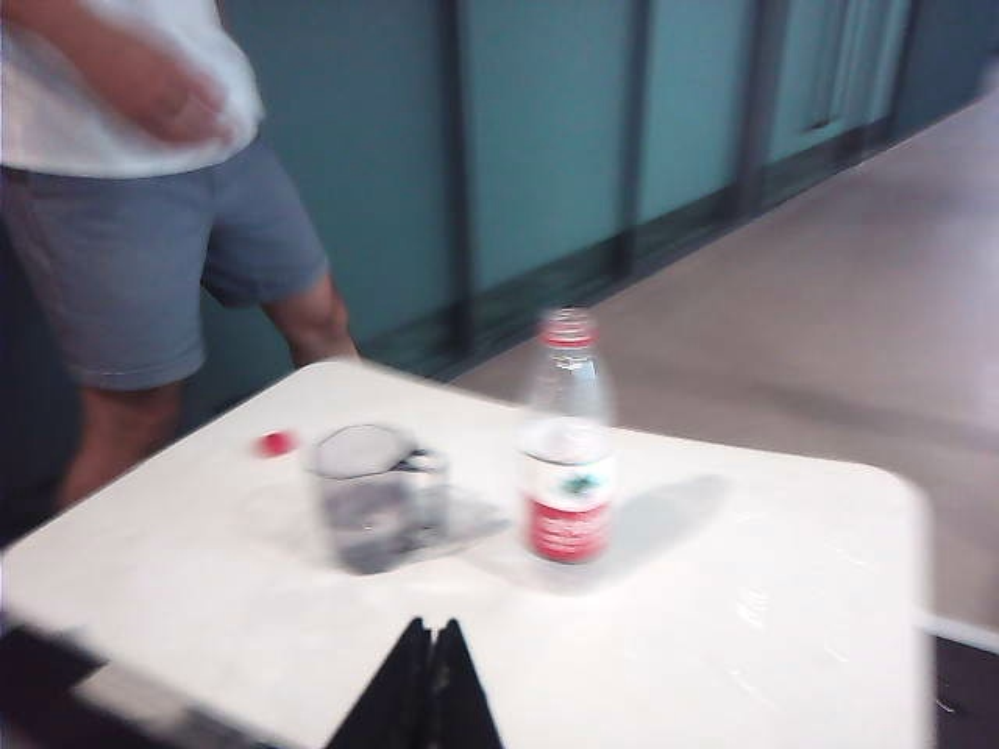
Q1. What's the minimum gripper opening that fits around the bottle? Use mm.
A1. approx. 64 millimetres

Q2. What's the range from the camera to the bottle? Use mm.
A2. approx. 502 millimetres

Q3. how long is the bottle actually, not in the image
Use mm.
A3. approx. 191 millimetres

